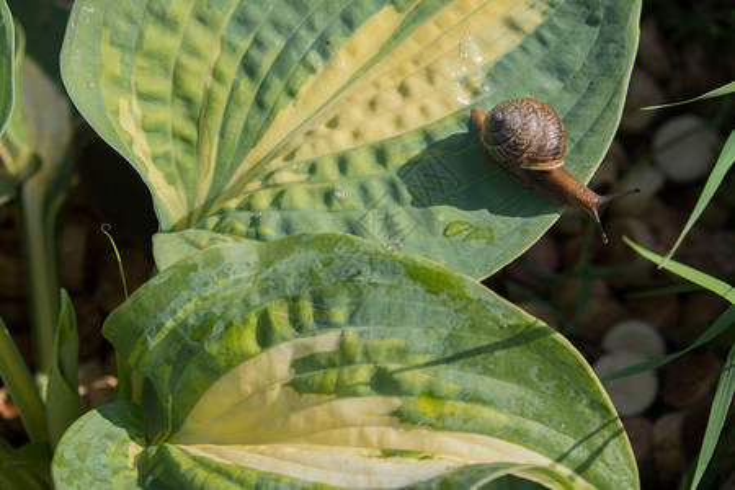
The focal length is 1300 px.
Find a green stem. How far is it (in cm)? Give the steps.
Pixel: (41, 263)
Edges: (36, 175), (46, 371)
Apparent span = sqrt((46 - 36)**2 + (371 - 175)**2) = 196 px
Physical span ~ 6.6 cm
Distance = focal length * physical span / apparent span = 1300 * 6.6 / 196 = 43.8 cm
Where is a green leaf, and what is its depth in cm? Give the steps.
Pixel: (64, 374)
Edges: (54, 446), (66, 291)
Apparent span = sqrt((66 - 54)**2 + (446 - 291)**2) = 155 px
Physical span ~ 4.5 cm
Distance = focal length * physical span / apparent span = 1300 * 4.5 / 155 = 37.7 cm
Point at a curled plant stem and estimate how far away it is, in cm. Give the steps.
Pixel: (120, 360)
Edges: (106, 222), (126, 399)
Apparent span = sqrt((126 - 106)**2 + (399 - 222)**2) = 178 px
Physical span ~ 5.1 cm
Distance = focal length * physical span / apparent span = 1300 * 5.1 / 178 = 37.2 cm
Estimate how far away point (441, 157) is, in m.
0.372
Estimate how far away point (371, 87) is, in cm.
37.7
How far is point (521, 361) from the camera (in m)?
0.319
